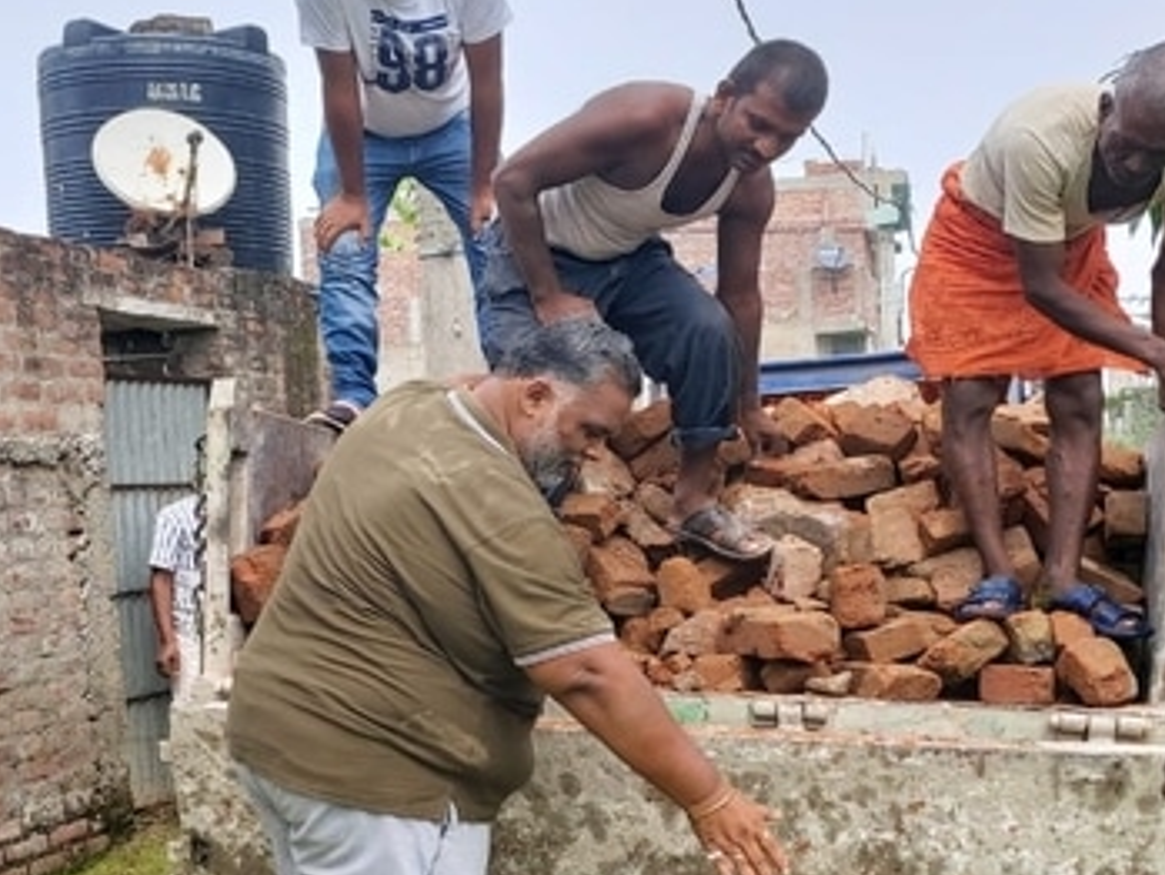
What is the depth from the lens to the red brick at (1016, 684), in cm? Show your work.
Edge pixels: (977, 683), (1056, 685)
Real span parallel to the image plane: about 14.1 cm
Span in the image = sqrt((1056 - 977)^2 + (685 - 683)^2) = 79 px
Focal length: about 1650 px
Depth = focal length * real span / span in the image = 1650 * 14.1 / 79 = 294.5 cm
